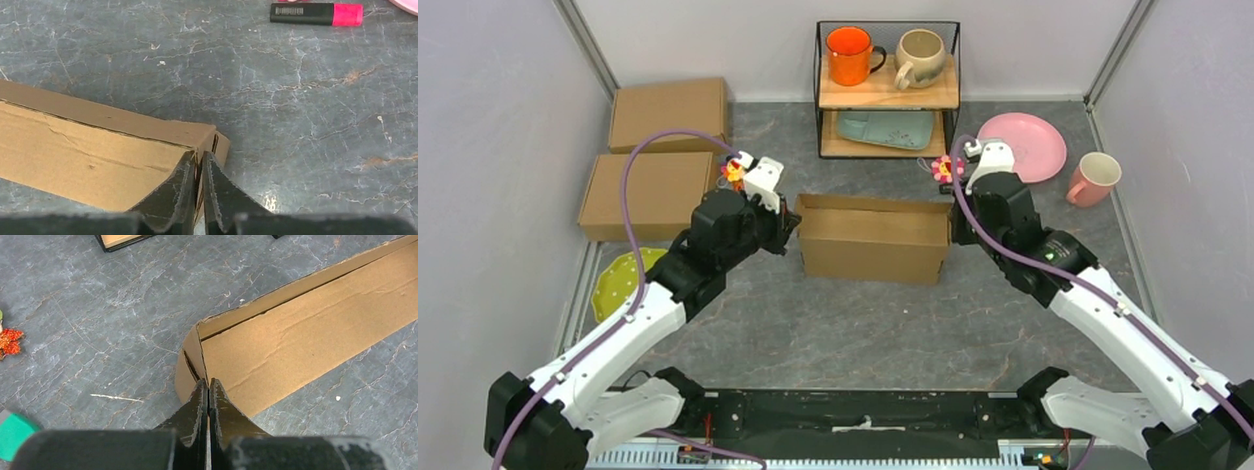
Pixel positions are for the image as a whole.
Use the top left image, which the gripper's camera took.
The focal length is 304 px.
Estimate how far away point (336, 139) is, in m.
0.34
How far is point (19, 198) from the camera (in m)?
0.38
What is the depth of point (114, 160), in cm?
18.0
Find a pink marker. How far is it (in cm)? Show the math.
Location: (316, 13)
Edge pixels: (270, 12), (363, 15)
Apparent span = √((363 - 270)² + (15 - 12)²) = 93 px
Actual span ≈ 10.6 cm
Depth = focal length · actual span / apparent span = 304 · 10.6 / 93 = 34.6 cm
